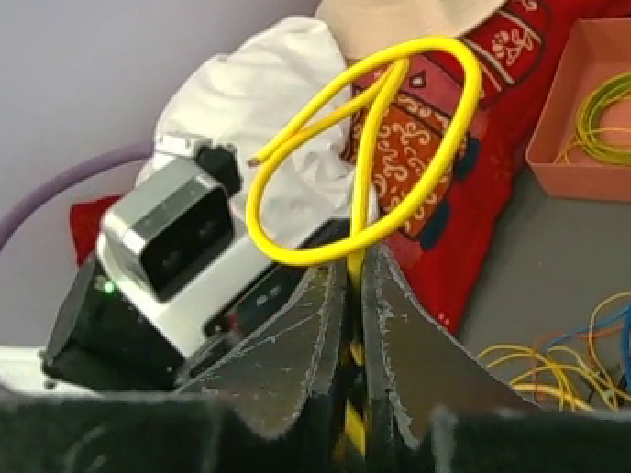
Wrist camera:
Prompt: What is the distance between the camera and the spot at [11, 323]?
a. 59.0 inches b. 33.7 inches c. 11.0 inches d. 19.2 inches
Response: b

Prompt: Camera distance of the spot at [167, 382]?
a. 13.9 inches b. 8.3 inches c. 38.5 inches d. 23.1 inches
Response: a

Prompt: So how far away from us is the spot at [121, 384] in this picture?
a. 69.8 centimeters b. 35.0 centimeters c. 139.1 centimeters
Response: b

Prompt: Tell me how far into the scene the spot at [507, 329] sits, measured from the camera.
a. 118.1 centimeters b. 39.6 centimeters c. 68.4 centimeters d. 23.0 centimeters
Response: c

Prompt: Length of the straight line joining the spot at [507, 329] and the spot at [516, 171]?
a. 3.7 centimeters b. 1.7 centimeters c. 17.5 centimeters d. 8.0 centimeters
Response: c

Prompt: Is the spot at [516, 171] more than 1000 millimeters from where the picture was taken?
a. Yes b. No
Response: b

